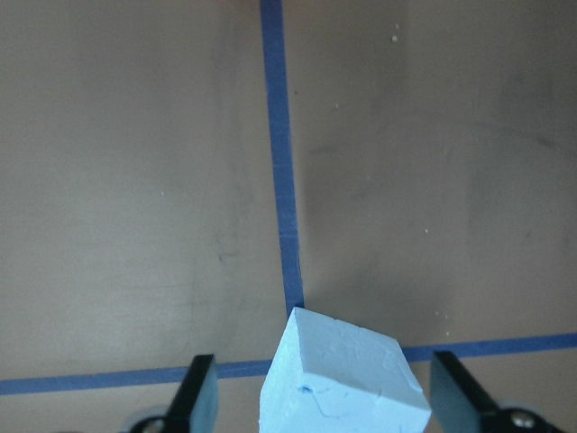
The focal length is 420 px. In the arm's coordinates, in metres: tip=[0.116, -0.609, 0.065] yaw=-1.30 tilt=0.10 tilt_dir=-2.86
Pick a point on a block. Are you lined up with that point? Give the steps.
Block: pixel (342, 383)
Where the gripper would land: (312, 300)
Offset right in the image ≈ 0.009 m
Offset up in the image ≈ -0.013 m
Image right, in the arm's axes = (cos(yaw), sin(yaw)) = (cos(-1.30), sin(-1.30)) = (0.267, -0.964)
Image up, in the arm's axes = (-sin(yaw), cos(yaw)) = (0.964, 0.267)
Move = offset right · image right + offset up · image up = 0.009 · (0.267, -0.964) + (-0.013) · (0.964, 0.267) = (-0.010, -0.012) m
Target = tip + move = (0.116, -0.609) + (-0.010, -0.012) = (0.106, -0.621) m
Distance to move = √((-0.010)² + (-0.012)²) = 0.016 m
Lined up (within 0.02 m)? 0.016 < 0.02, so yes
